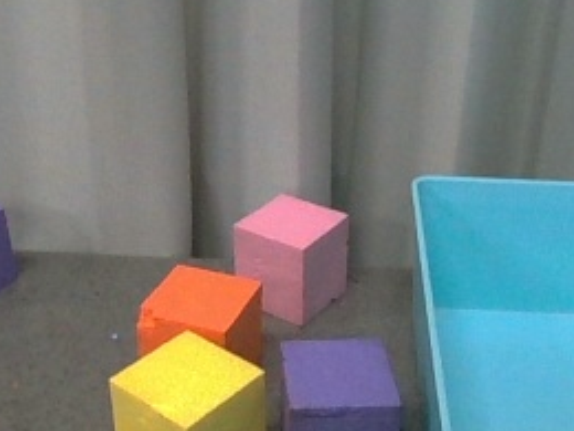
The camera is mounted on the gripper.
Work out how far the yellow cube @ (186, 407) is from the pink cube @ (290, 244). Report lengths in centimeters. 18.5 cm
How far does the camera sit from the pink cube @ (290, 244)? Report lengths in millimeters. 600 mm
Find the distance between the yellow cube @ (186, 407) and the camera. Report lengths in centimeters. 44.8 cm
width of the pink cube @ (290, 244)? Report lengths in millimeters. 80 mm
